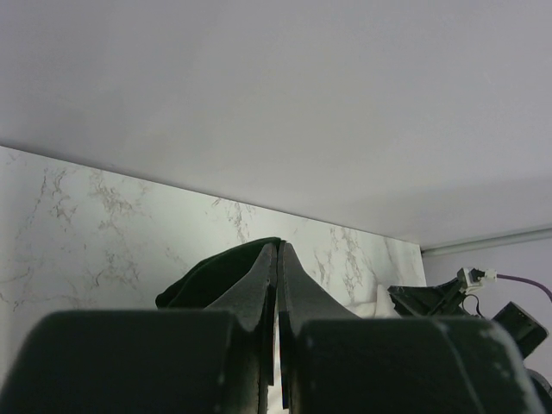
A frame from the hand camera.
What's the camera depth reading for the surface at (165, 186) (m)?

Estimated at 0.375 m.

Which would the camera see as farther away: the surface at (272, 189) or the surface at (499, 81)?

My answer is the surface at (272, 189).

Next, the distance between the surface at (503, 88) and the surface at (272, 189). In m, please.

That's roughly 0.255 m.

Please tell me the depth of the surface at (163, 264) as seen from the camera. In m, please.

It's 0.351 m away.

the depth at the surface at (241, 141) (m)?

0.302 m, roughly.

